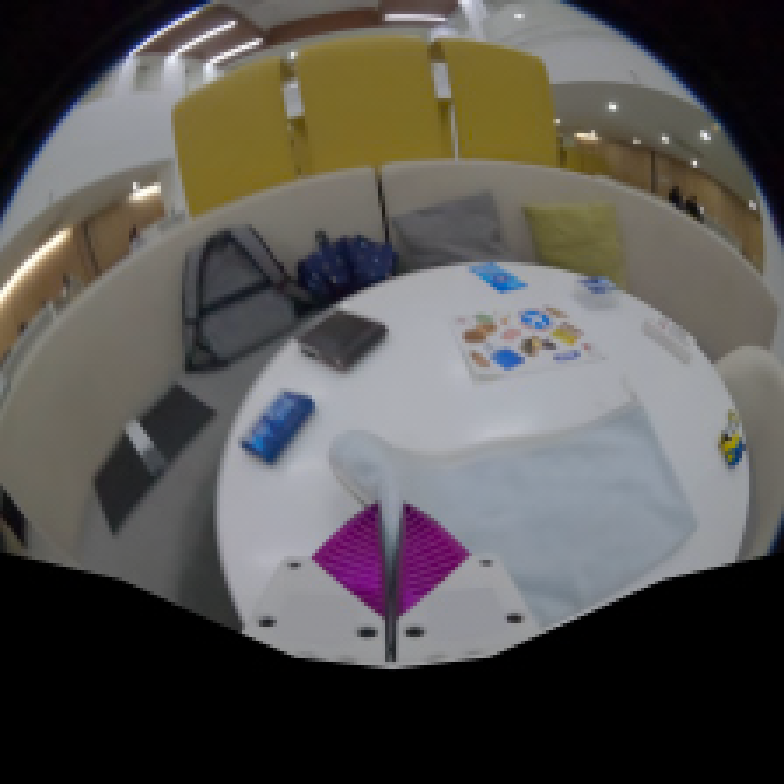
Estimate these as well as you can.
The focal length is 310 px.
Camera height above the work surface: 26.6 cm.
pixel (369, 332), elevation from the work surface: 2.4 cm.
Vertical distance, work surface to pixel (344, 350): 2.2 cm.
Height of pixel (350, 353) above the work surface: 1.9 cm.
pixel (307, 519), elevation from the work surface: 0.0 cm.
